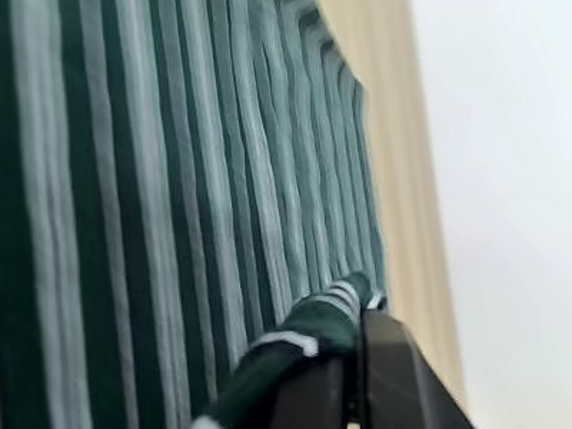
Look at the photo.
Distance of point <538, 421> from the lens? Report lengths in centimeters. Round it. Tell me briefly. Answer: Measured from the camera, point <538, 421> is 53 cm away.
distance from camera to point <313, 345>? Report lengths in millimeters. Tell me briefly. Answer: The camera is separated from point <313, 345> by 68 mm.
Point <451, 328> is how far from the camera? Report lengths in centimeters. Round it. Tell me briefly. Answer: Point <451, 328> appears at a camera distance of 57 cm.
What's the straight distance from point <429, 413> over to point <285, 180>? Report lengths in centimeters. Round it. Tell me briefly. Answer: The 3D distance between point <429, 413> and point <285, 180> comes to 21 cm.
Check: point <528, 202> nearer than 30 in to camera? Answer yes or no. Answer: yes
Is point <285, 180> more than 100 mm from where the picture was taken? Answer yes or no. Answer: yes
